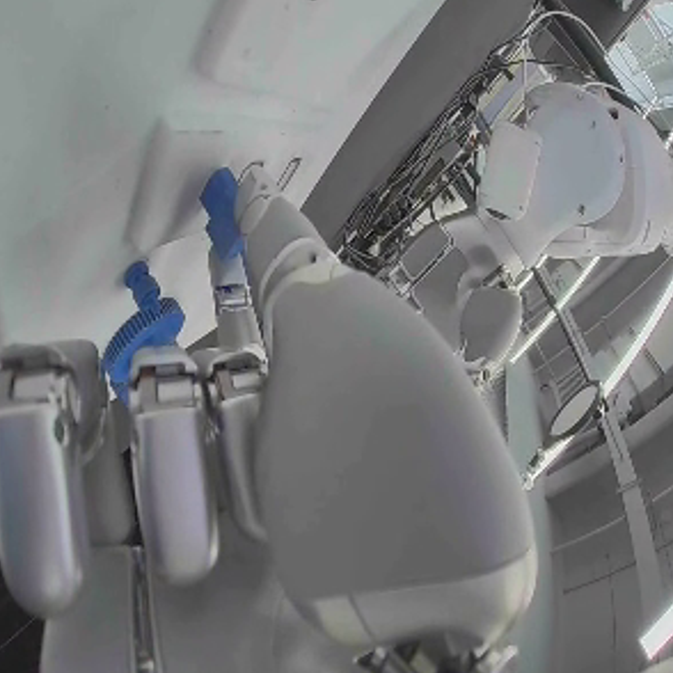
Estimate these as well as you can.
Depth check: is the spot at column 545, row 529 in front of the spot at column 143, row 83 from the camera's point of view?
Answer:
Nope
Looking at this photo, is the spot at column 177, row 298 farther from the camera than the spot at column 431, row 172?
Answer:
Nope
How far is the spot at column 491, row 349 from where the picture was taken?
Answer:
~19.8 cm
Estimate how far from the lens the spot at column 136, row 159 is.
Answer:
~8.6 cm
Estimate the distance that separates the spot at column 408, row 12 and the spot at column 177, row 298.
Answer:
~20.9 cm
How far away does the spot at column 408, row 12 sit from the point where this was shot?
Answer:
~13.5 cm
